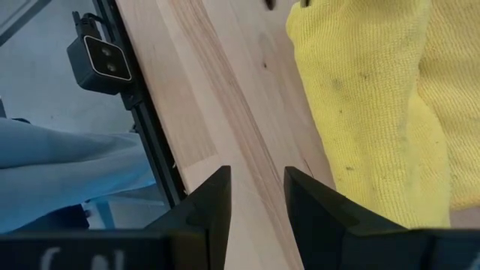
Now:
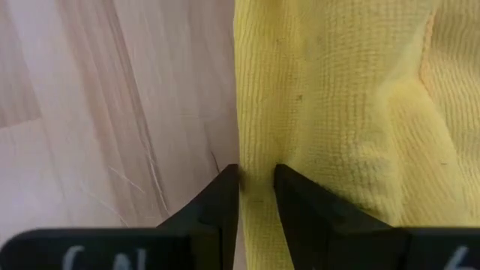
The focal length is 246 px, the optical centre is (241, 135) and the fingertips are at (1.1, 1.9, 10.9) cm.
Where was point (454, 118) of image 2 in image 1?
[442, 113]
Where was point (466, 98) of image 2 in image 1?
[447, 99]
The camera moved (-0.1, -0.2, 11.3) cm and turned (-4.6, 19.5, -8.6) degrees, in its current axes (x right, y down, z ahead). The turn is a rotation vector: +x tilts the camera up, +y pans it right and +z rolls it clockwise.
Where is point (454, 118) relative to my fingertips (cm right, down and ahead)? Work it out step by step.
Same point in image 1: (442, 113)
Lens distortion: small
Corrected for the turn = (442, 113) rotated by (4.6, -19.5, 8.6) degrees = (332, 118)
Disparity in x = 332 - 454 = -122 px
Pixels from centre = 332 - 241 = 91 px
Depth = (focal length * move right - pixels from centre * move ahead) / disparity = (246 * (-0.1) - 91 * 11.3) / (-122) = (-24.6 - 1028.3) / (-122) = -1052.9 / (-122) = 8.6 cm
Right of the camera = (x - centre x) * depth / focal length = (454 - 241) * 8.6 / 246 = 7.4 cm
Down from the camera = (y - centre y) * depth / focal length = (118 - 135) * 8.6 / 246 = -0.6 cm
Offset = (right, down, depth) - fingertips = (7.4, -0.6, 8.6) - (1.1, 1.9, 10.9) = (6.3, -2.5, -2.3) cm
If I closed now, would that point be between the fingertips? no
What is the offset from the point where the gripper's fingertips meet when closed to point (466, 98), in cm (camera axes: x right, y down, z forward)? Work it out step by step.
Same point in image 1: (447, 99)
Lens distortion: small
Corrected for the turn = (447, 99) rotated by (4.6, -19.5, 8.6) degrees = (338, 107)
Disparity in x = 338 - 466 = -128 px
Pixels from centre = 338 - 241 = 97 px
Depth = (focal length * move right - pixels from centre * move ahead) / disparity = (246 * (-0.1) - 97 * 11.3) / (-128) = (-24.6 - 1096.1) / (-128) = -1120.7 / (-128) = 8.8 cm
Right of the camera = (x - centre x) * depth / focal length = (466 - 241) * 8.8 / 246 = 8.0 cm
Down from the camera = (y - centre y) * depth / focal length = (98 - 135) * 8.8 / 246 = -1.3 cm
Offset = (right, down, depth) - fingertips = (8.0, -1.3, 8.8) - (1.1, 1.9, 10.9) = (6.9, -3.2, -2.1) cm
If I closed now, would that point be between the fingertips? no
